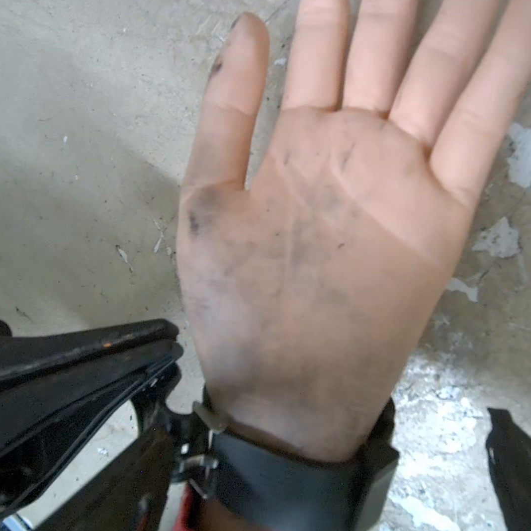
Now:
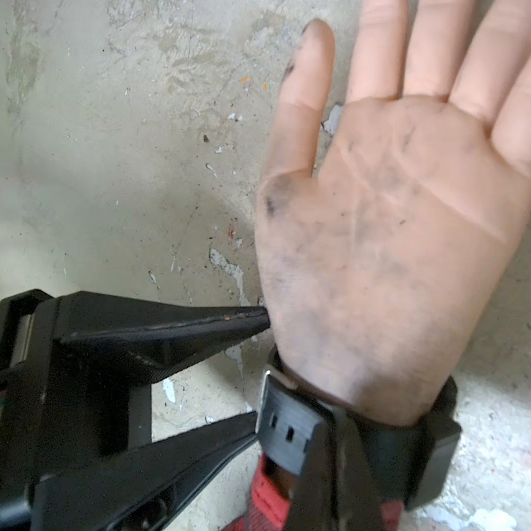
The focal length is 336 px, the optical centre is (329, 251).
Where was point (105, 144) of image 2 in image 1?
[48, 48]
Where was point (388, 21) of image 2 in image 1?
moved
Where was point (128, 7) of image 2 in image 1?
out of view
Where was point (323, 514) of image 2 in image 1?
on the gripper
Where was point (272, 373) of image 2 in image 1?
moved
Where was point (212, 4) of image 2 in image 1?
out of view
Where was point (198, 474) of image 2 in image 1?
moved
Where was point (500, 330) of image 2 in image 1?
out of view
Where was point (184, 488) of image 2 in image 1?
moved
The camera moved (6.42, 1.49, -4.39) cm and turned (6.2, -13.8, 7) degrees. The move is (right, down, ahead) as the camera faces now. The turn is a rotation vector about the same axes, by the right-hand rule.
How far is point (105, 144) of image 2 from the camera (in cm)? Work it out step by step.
In image 1: (48, 48)
Lens distortion: small, but non-square pixels can throw off triangulation
Depth ≈ 26.7 cm
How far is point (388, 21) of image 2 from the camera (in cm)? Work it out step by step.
In image 1: it moved, so can't triangulate
Depth ≈ 11.3 cm
